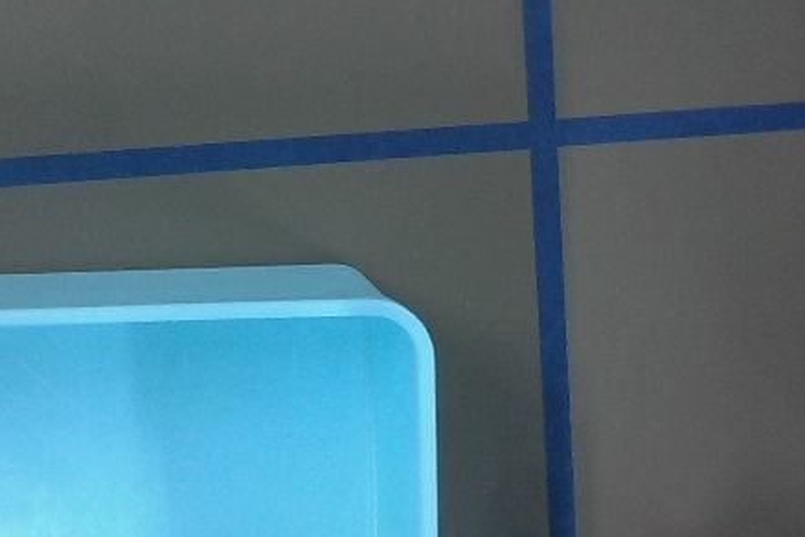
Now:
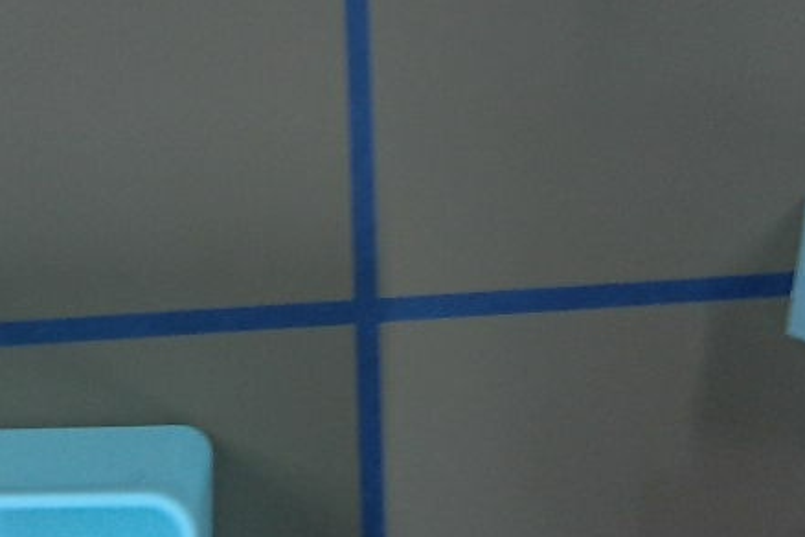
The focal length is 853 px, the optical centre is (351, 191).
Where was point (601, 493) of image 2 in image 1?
out of view
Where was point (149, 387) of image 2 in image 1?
[302, 224]
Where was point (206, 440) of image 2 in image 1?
[367, 283]
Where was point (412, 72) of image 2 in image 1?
out of view
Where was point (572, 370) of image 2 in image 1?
[783, 194]
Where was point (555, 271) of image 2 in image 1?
[761, 83]
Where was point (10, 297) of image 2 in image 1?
[142, 125]
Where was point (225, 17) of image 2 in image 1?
out of view
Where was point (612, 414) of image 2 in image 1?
out of view
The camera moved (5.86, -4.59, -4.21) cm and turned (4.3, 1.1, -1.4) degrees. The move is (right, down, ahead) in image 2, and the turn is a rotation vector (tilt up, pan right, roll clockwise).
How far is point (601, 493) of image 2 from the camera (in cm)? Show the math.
In image 1: out of view, so can't triangulate
Depth by eye ≈ 36.0 cm
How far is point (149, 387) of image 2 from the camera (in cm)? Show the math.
In image 1: (302, 224)
Lens distortion: small
Corrected for the turn = (302, 224) rotated by (-4.3, -1.1, 1.4) degrees = (284, 287)
Parallax in x = 284 − 149 = 135 px
Pixels from centre = 284 − 351 = -67 px
Depth = (focal length × move right − pixels from centre × move ahead) ÷ parallax = (853 × 5.86 − (-67) × (-4.21)) ÷ 135 = (4998.58 − 282.07) ÷ 135 = 4716.51 ÷ 135 = 34.9 cm
